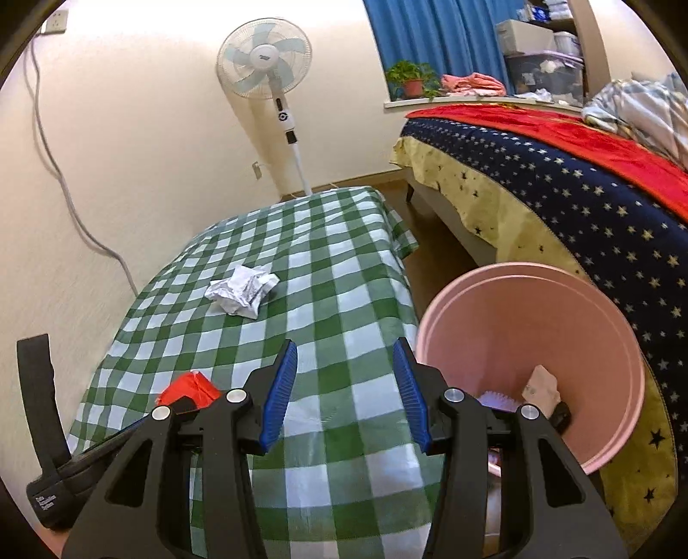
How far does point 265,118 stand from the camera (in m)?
1.273

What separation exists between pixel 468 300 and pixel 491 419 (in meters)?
0.236

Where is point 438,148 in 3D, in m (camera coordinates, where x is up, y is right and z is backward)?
(0.369, 0.263, -0.631)

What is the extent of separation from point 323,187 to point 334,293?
53.25 inches

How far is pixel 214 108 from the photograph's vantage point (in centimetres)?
81.4

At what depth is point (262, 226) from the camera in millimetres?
523

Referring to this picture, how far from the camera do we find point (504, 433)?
0.061 m

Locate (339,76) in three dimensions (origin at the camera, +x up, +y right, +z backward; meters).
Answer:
(1.153, -0.023, -1.148)

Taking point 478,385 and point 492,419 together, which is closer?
point 492,419

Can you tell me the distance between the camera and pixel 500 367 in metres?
0.346

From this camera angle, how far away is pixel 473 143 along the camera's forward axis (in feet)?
1.436

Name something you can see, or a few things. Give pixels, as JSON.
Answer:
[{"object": "pink bin", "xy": [602, 327]}, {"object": "standing fan", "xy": [265, 60]}, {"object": "star-patterned bedspread", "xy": [581, 207]}]

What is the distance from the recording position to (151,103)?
0.442 m

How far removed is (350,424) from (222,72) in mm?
1370

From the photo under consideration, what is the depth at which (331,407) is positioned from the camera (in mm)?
183

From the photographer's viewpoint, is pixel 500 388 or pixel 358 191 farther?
pixel 358 191

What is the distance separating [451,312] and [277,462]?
0.223 metres

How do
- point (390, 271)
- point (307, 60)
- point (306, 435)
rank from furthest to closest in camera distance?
point (307, 60)
point (390, 271)
point (306, 435)
